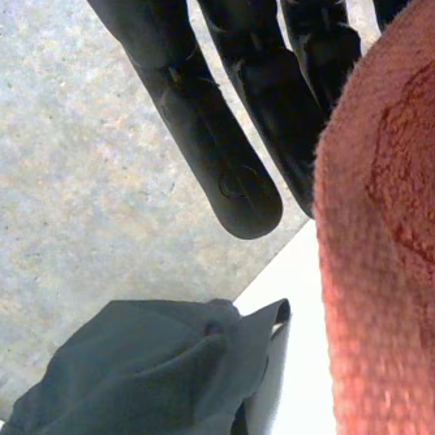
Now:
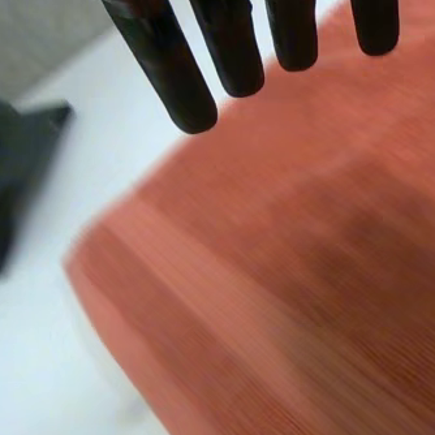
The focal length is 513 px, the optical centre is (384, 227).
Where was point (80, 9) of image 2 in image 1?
[286, 201]
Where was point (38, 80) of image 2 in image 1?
[253, 274]
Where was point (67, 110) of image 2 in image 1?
[285, 308]
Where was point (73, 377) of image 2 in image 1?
out of view
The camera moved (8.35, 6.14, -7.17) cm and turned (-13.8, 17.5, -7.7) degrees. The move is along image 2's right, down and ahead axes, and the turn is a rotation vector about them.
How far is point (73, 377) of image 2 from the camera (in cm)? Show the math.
Same point in image 1: out of view, so can't triangulate
Depth by eye ≈ 27.7 cm
